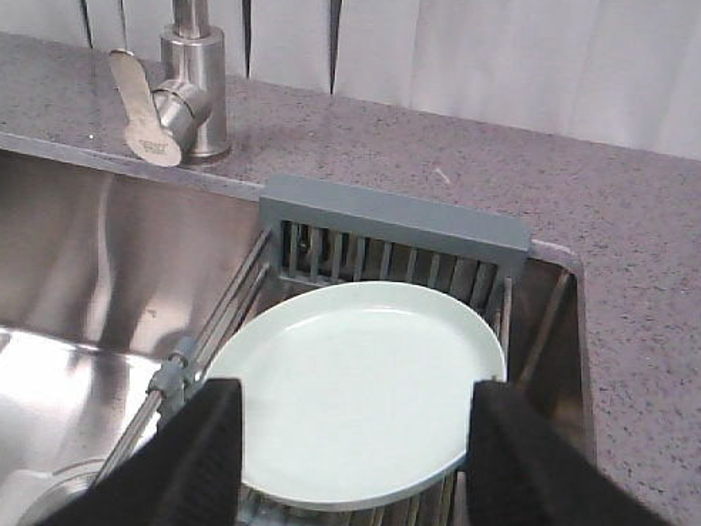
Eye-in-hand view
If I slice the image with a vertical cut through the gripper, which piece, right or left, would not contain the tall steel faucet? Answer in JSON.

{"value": "right"}

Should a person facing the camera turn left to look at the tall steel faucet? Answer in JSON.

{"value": "no"}

